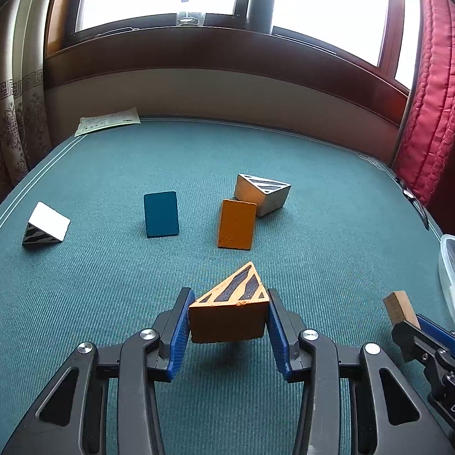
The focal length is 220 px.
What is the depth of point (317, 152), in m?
0.387
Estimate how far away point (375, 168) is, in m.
0.411
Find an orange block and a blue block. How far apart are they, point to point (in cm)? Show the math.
Orange block: at (237, 215), depth ≈ 18.4 cm
Blue block: at (160, 206), depth ≈ 18.2 cm
Gap in the image plane ≈ 6.8 cm
Depth gap = 18.4 - 18.2 = 0.2 cm
Distance = sqrt(gap in the image plane^2 + depth gap^2) = sqrt(6.8^2 + 0.2^2) = 6.8 cm
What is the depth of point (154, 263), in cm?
16.5
